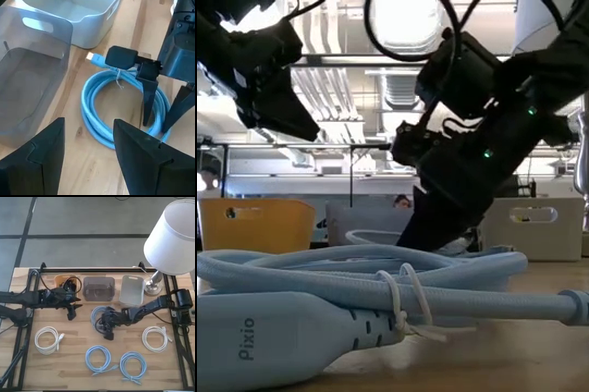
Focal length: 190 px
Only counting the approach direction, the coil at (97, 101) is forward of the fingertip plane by 7 inches.
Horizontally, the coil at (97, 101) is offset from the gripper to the right.
